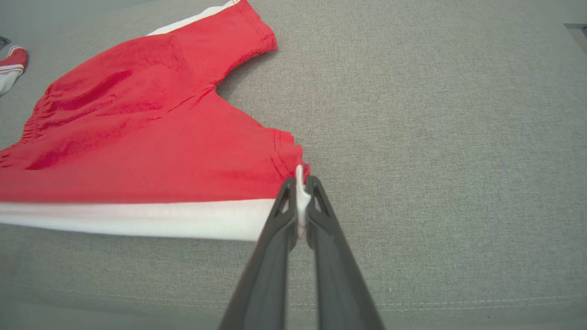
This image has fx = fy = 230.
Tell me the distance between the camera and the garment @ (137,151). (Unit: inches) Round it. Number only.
9
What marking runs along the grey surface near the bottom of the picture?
A pale stitched line
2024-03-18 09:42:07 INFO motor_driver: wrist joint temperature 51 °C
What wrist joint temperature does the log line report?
The log line reports a wrist joint temperature of 51 °C.
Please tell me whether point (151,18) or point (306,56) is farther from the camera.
point (151,18)
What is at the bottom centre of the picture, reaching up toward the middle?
It is a dark gripper with two narrow fingers.
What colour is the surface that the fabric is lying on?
Grey
